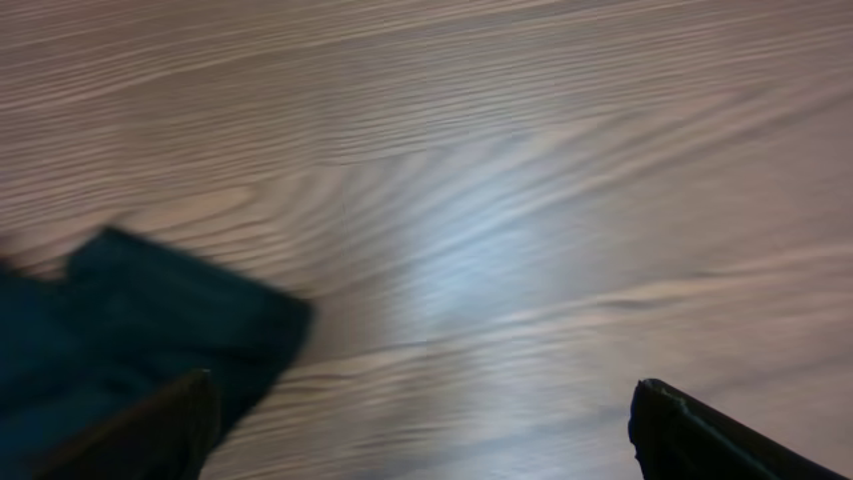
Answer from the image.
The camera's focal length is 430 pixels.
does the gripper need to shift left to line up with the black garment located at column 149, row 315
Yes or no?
yes
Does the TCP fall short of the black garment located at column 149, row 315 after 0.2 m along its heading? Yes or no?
no
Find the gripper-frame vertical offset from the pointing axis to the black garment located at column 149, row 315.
0.084 m down
